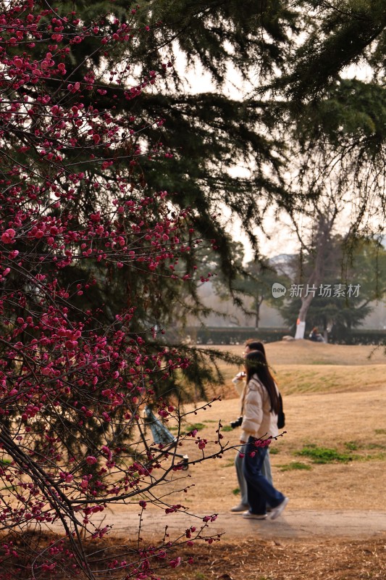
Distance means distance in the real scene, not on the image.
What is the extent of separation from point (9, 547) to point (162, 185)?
16.4ft

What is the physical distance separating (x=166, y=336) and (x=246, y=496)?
46001mm

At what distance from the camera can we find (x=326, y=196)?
41.8 ft

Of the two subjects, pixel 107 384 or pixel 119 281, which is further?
pixel 119 281

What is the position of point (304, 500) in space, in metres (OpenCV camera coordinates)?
(1.49, 2.82, 19.05)

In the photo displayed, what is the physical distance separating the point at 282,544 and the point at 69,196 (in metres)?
5.84

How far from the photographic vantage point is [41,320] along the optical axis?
6256 millimetres

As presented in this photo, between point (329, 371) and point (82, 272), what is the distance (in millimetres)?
36950

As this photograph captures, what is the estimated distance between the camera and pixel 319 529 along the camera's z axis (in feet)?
43.9

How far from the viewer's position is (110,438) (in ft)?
37.1

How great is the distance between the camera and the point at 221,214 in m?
12.7

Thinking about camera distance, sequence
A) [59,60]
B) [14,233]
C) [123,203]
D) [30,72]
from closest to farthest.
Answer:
1. [14,233]
2. [30,72]
3. [123,203]
4. [59,60]

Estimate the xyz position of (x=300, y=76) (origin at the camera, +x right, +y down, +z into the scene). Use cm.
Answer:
(75, -149, 990)

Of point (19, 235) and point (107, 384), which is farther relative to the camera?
point (107, 384)

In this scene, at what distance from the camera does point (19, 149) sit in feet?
23.3

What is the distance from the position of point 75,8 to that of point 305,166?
2458 millimetres

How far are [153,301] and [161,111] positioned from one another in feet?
6.00

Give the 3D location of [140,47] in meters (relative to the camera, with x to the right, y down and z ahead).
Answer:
(-0.39, -1.82, 10.69)

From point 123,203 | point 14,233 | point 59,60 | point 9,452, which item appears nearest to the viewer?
point 14,233

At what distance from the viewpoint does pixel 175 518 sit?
561 inches

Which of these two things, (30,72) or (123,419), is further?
(123,419)

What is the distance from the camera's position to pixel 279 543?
40.6 feet

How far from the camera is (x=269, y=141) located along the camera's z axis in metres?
13.6
